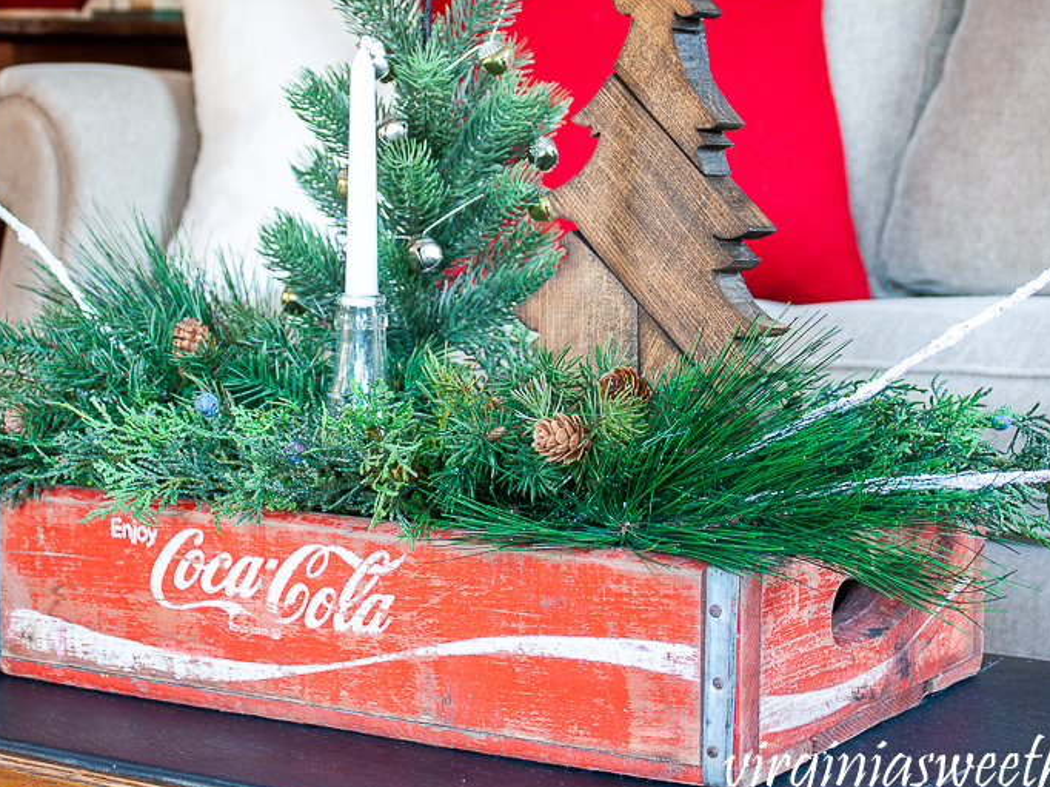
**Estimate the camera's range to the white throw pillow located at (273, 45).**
About 2.561m from the camera.

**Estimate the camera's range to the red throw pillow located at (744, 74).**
About 2.482m from the camera.

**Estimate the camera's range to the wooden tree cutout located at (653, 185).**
About 1.451m from the camera.

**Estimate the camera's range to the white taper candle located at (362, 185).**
About 1.439m from the camera.

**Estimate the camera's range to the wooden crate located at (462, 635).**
About 1.394m from the camera.

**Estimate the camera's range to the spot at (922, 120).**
About 2.606m from the camera.

